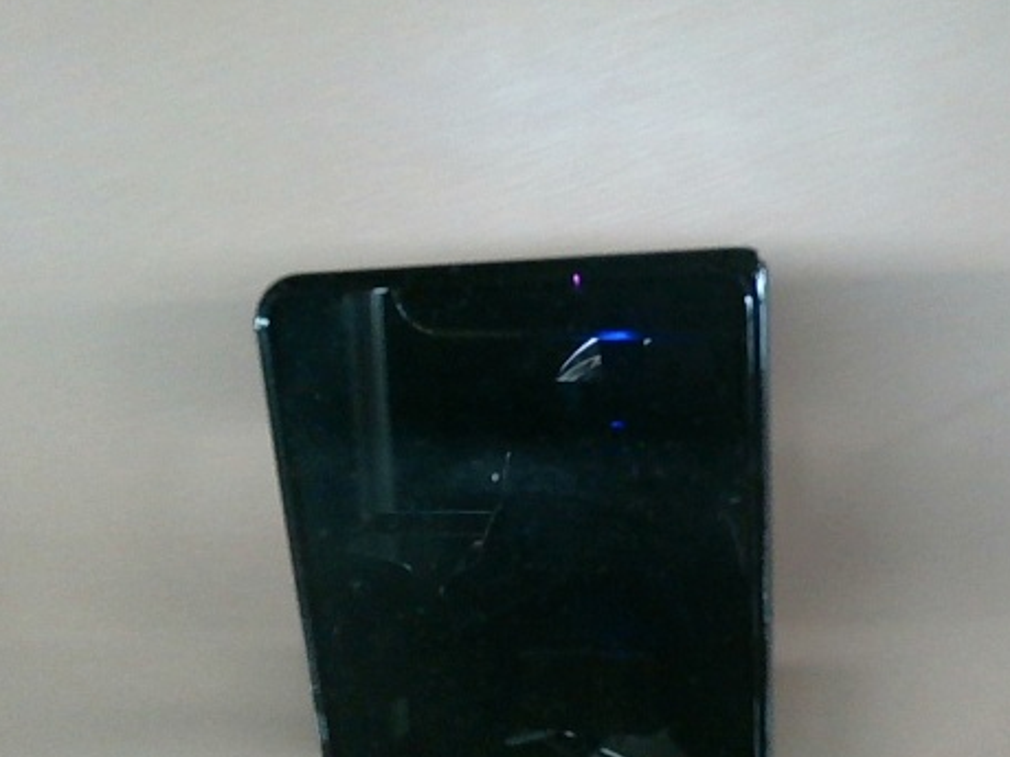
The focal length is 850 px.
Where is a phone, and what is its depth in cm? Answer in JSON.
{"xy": [521, 453], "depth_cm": 12.1}
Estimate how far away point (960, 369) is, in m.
0.171
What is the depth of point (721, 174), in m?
0.163
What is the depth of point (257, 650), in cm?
19.6
